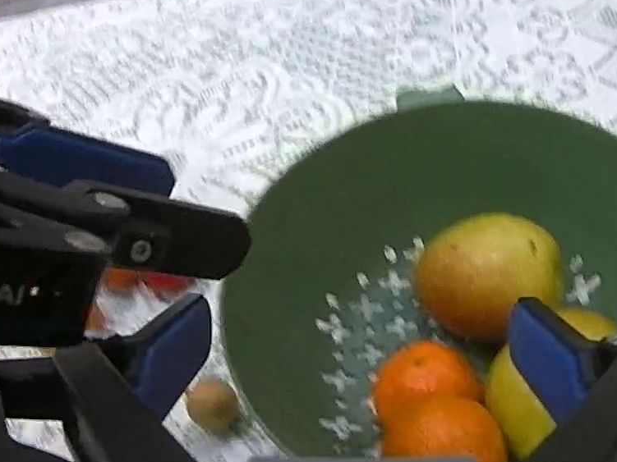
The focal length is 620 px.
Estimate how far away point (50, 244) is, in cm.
8.6
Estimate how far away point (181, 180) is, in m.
0.41
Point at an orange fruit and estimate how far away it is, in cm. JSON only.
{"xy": [437, 424], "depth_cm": 20.5}
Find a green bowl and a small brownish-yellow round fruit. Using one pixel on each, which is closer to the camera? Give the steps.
Green bowl: at (319, 305), depth ≈ 29.9 cm
Small brownish-yellow round fruit: at (492, 261), depth ≈ 25.5 cm
Depths: 25.5 < 29.9
Answer: small brownish-yellow round fruit
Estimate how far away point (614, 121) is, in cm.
38.7
